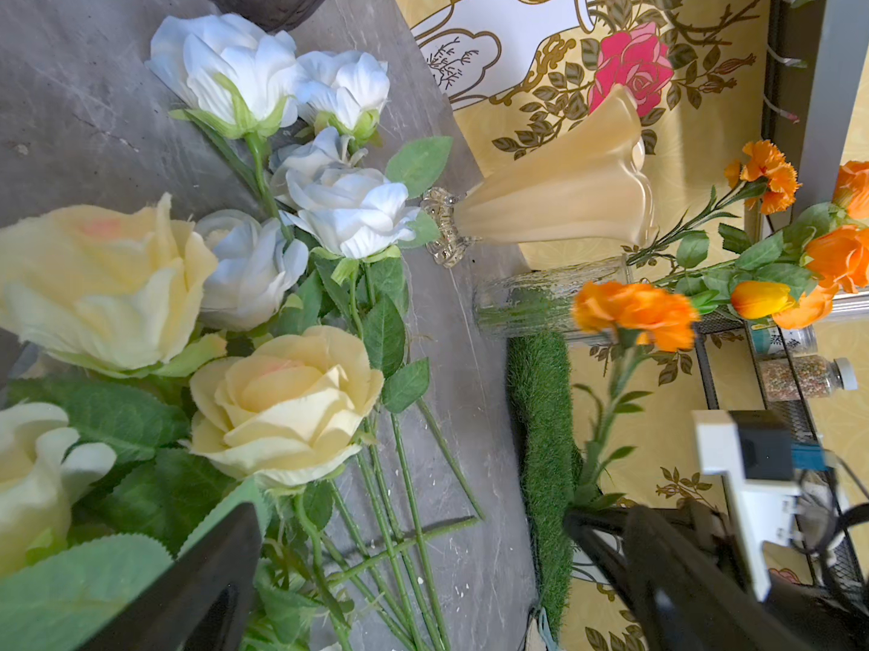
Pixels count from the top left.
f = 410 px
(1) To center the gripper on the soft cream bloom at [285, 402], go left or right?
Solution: Hmm, left.
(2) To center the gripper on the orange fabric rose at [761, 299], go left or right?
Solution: Hmm, right.
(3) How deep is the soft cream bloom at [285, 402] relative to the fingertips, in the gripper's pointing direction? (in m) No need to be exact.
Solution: I'd say 0.06 m.
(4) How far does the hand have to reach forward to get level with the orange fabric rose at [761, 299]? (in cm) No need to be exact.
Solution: 27 cm.
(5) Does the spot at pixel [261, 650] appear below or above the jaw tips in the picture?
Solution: The spot at pixel [261, 650] appears below the jaw tips in the picture.
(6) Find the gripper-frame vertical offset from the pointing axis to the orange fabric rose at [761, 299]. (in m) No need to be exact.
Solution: Move 0.08 m down.
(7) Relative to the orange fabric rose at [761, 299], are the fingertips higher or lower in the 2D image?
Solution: The fingertips are lower in the 2D image.
